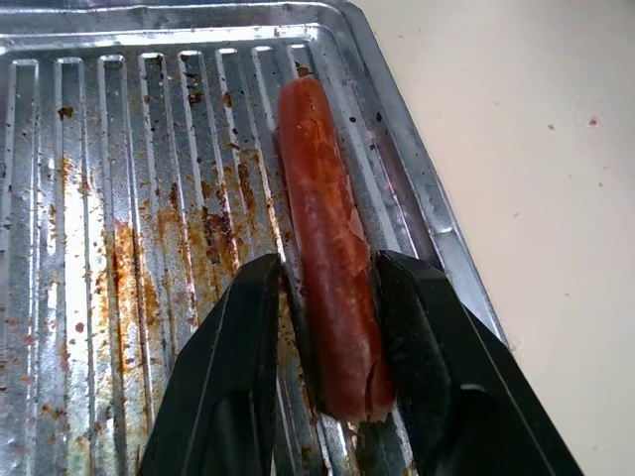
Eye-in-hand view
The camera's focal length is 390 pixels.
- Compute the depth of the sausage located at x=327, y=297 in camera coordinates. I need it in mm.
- 86mm
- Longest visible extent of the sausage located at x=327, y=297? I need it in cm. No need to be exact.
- 9cm
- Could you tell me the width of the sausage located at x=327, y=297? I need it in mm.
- 16mm
